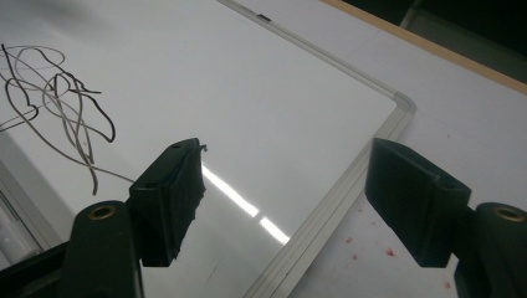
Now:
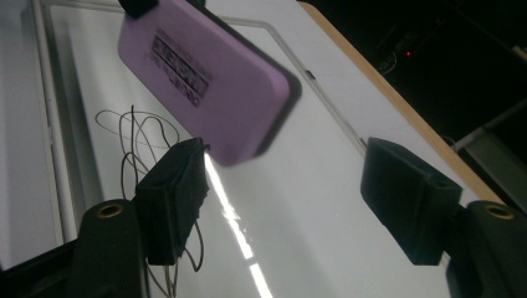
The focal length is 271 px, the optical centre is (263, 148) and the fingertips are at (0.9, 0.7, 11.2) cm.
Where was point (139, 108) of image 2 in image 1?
[12, 44]
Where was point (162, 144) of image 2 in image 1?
[46, 65]
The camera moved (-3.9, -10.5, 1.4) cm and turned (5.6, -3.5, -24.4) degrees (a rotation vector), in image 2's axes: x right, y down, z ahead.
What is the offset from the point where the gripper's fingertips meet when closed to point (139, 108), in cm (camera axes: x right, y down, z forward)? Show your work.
Same point in image 1: (12, 44)
Lens distortion: small
Corrected for the turn = (12, 44) rotated by (-5.6, 3.5, 24.4) degrees = (104, -5)
Parallax in y = -5 - 108 = -113 px
Pixels from centre = -5 - 148 = -153 px
Depth = (focal length * move down - pixels from centre * move ahead) / parallax = (271 * (-10.5) - (-153) * 1.4) / (-113) = (-2845.5 - (-214.2)) / (-113) = -2631.3 / (-113) = 23.3 cm
Right of the camera = (x - centre x) * depth / focal length = (139 - 263) * 23.3 / 271 = -10.7 cm
Down from the camera = (y - centre y) * depth / focal length = (108 - 148) * 23.3 / 271 = -3.4 cm
From the fingertips = (right, down, depth) - fingertips = (-10.7, -3.4, 23.3) - (0.9, 0.7, 11.2) = (-11.6, -4.1, 12.1) cm
Would closing now pinch that exact spot? no
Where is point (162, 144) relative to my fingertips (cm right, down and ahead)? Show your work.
Same point in image 1: (46, 65)
Lens distortion: small
Corrected for the turn = (46, 65) rotated by (-5.6, 3.5, 24.4) degrees = (122, 23)
Parallax in y = 23 - 144 = -121 px
Pixels from centre = 23 - 148 = -125 px
Depth = (focal length * move down - pixels from centre * move ahead) / parallax = (271 * (-10.5) - (-125) * 1.4) / (-121) = (-2845.5 - (-175)) / (-121) = -2670.5 / (-121) = 22.1 cm
Right of the camera = (x - centre x) * depth / focal length = (162 - 263) * 22.1 / 271 = -8.2 cm
Down from the camera = (y - centre y) * depth / focal length = (144 - 148) * 22.1 / 271 = -0.3 cm
From the fingertips = (right, down, depth) - fingertips = (-8.2, -0.3, 22.1) - (0.9, 0.7, 11.2) = (-9.1, -1.0, 10.9) cm
Would closing now pinch that exact spot? no
